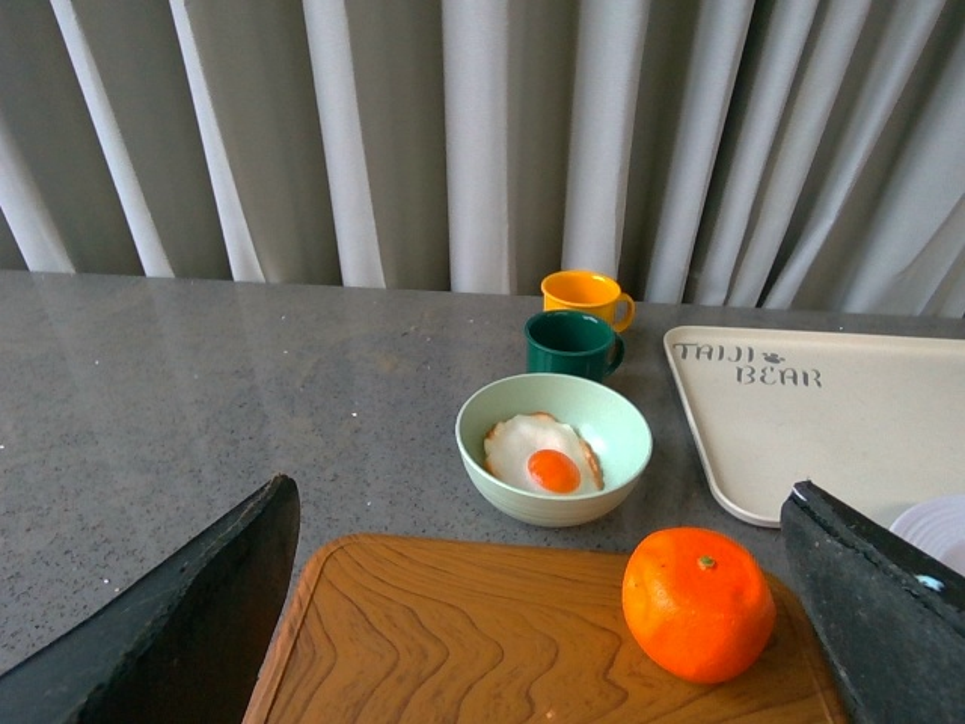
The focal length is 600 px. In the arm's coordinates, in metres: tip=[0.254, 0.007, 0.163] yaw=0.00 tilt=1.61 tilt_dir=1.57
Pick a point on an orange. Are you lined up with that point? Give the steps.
Orange: pixel (697, 602)
Going straight down, the gripper lands: below the image
Gap right in the image ≈ 0.095 m
Gap up in the image ≈ 0.112 m
Image right, in the arm's axes = (cos(yaw), sin(yaw)) = (cos(0.00), sin(0.00)) = (1.000, 0.000)
Image up, in the arm's axes = (-sin(yaw), cos(yaw)) = (0.000, 1.000)
Move = gap right × image right + gap up × image up = 0.095 × (1.000, 0.000) + 0.112 × (0.000, 1.000) = (0.095, 0.112) m
Goal = tip + move = (0.254, 0.007) + (0.095, 0.112) = (0.349, 0.119) m
Length of the move = √(0.095² + 0.112²) = 0.147 m
Lined up (within 0.02 m)? 0.147 ≥ 0.02, so no
